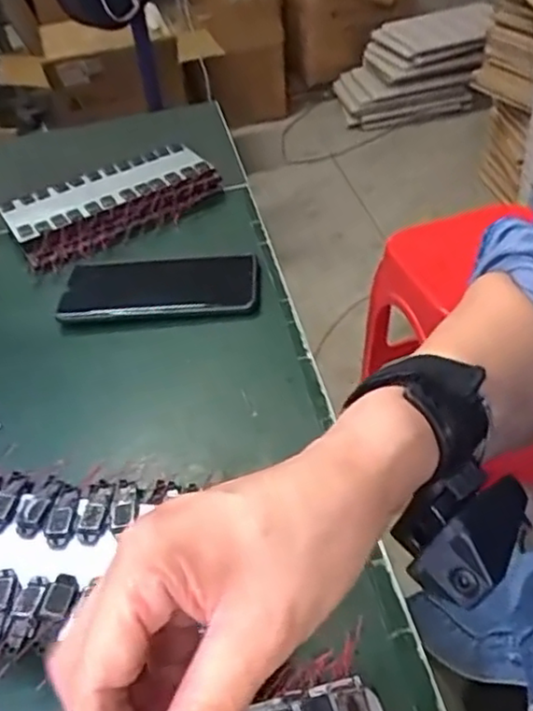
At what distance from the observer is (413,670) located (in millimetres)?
319

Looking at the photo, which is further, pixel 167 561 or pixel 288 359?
pixel 288 359

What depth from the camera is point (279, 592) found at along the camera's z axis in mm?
205

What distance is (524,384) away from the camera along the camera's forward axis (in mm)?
311

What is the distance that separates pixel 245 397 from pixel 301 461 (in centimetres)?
22.5

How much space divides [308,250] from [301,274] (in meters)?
0.111

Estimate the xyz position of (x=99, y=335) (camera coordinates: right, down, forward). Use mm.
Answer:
(-134, -16, 535)

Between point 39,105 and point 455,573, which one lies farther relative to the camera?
point 39,105

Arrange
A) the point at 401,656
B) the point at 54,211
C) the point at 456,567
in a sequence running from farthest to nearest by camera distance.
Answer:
the point at 54,211, the point at 401,656, the point at 456,567

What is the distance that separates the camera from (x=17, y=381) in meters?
0.522

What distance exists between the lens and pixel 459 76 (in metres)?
2.282

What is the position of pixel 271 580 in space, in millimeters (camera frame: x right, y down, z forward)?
(1, 70, 206)

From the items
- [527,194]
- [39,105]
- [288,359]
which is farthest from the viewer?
[39,105]

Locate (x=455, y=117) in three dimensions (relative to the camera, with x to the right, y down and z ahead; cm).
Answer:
(64.3, -80.8, 228.9)

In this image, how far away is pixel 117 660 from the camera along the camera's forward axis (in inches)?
7.71

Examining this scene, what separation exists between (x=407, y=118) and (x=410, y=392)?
2216 mm

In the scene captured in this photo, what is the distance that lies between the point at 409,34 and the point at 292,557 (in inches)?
92.86

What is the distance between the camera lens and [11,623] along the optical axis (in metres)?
0.325

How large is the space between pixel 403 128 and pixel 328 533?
7.371 ft

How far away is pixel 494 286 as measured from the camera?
1.170 ft

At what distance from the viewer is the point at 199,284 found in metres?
0.551

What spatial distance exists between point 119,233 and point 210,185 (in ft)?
0.338

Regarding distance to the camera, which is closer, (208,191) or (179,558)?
(179,558)
